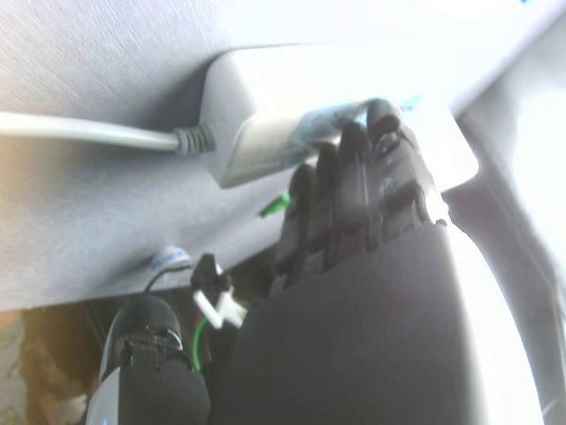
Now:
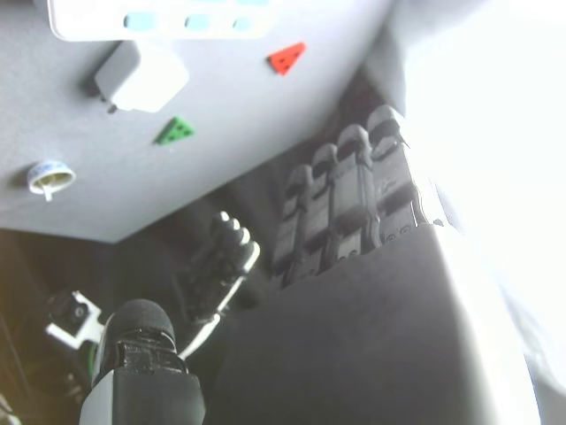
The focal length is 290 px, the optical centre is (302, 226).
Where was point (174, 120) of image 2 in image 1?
[280, 198]
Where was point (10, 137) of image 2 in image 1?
[143, 241]
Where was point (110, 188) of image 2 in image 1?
[210, 252]
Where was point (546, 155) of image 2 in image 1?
out of view
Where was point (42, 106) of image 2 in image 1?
[176, 216]
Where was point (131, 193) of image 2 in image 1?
[225, 251]
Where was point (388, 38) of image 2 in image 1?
[500, 91]
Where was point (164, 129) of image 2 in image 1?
[269, 205]
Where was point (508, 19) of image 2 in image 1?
out of view
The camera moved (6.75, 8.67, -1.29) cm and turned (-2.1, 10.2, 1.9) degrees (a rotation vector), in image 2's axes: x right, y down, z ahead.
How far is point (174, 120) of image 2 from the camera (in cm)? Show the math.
In image 1: (280, 198)
Lens distortion: small
Corrected for the turn = (280, 198) rotated by (2.1, -10.2, -1.9) degrees = (225, 188)
Disparity in y = 188 − 120 = 68 px
Pixels from centre = 188 − 226 = -38 px
Depth = (focal length × move down − pixels from centre × move ahead) ÷ disparity = (290 × 8.67 − (-38) × (-1.29)) ÷ 68 = (2514.3 − 49.02) ÷ 68 = 2465.28 ÷ 68 = 36.3 cm
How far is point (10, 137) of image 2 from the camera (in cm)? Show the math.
In image 1: (143, 241)
Lens distortion: too large to triangulate
Estimated depth ≈ 24.3 cm
